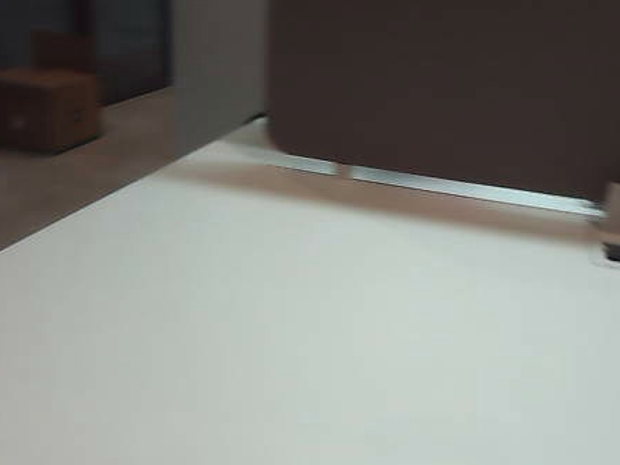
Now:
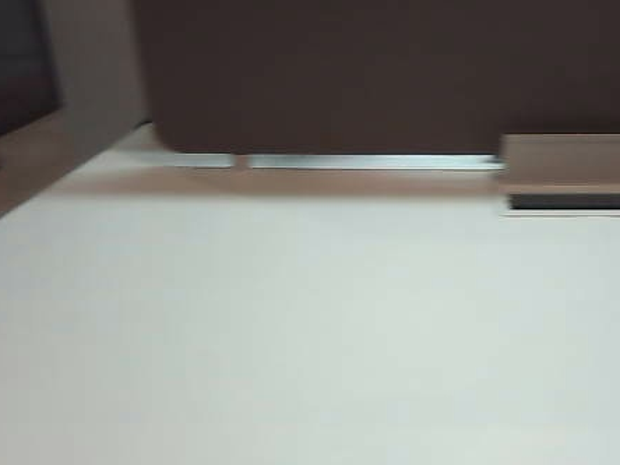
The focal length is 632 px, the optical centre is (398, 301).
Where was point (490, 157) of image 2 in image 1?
[592, 203]
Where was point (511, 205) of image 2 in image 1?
[606, 255]
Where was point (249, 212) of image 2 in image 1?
[347, 223]
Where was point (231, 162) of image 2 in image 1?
[334, 170]
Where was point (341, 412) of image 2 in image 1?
[424, 447]
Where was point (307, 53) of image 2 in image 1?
[428, 76]
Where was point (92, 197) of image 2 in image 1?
[202, 185]
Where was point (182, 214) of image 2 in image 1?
[283, 215]
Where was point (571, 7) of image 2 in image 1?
out of view
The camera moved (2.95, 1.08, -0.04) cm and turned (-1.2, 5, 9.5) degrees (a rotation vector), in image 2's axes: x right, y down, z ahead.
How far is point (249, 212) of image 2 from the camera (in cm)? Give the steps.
Same point in image 1: (347, 223)
Lens distortion: small
With the camera's turn undone = (347, 223) rotated by (1.2, -5, -9.5) degrees = (277, 223)
Shift in x = 277 - 249 = 28 px
Pixels from centre = 277 - 398 = -121 px
Depth = (focal length * move right - pixels from centre * move ahead) / shift = (632 * 2.95 - (-121) * (-0.04)) / 28 = (1864.4 - 4.84) / 28 = 1859.56 / 28 = 66.4 cm
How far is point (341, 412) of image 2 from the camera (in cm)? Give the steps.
Same point in image 1: (424, 447)
Lens distortion: small
With the camera's turn undone = (424, 447) rotated by (1.2, -5, -9.5) degrees = (392, 431)
Shift in x = 392 - 341 = 51 px
Pixels from centre = 392 - 398 = -6 px
Depth = (focal length * move right - pixels from centre * move ahead) / shift = (632 * 2.95 - (-6) * (-0.04)) / 51 = (1864.4 - 0.24) / 51 = 1864.16 / 51 = 36.6 cm
